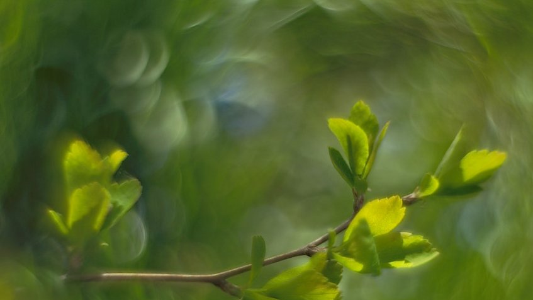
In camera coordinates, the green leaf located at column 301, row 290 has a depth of 21.5 cm.
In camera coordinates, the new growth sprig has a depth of 21.6 cm.
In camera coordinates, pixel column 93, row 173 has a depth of 22.0 cm.
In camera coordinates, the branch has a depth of 22.1 cm.
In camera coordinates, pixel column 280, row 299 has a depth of 21.7 cm.
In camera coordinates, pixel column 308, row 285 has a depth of 21.4 cm.
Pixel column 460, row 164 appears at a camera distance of 22.8 cm.
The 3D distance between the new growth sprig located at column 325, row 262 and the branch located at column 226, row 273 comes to 2.3 cm.
